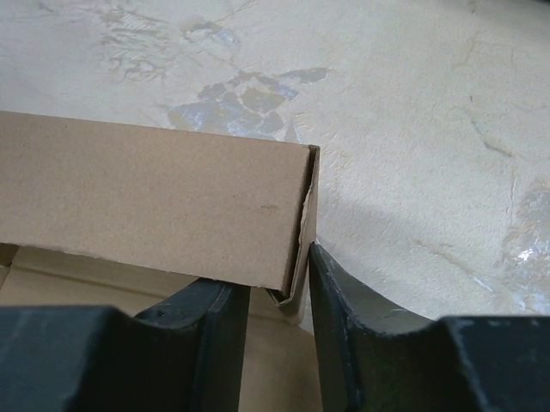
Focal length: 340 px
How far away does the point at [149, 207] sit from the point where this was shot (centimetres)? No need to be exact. About 10cm from the camera.
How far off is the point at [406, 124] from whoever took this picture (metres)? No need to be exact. Roughly 0.22m.
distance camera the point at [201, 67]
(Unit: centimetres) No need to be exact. Roughly 25cm from the viewpoint.
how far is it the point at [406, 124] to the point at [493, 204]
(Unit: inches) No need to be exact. About 3in.
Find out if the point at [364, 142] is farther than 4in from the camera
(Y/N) Y.
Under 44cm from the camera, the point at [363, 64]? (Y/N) Y.
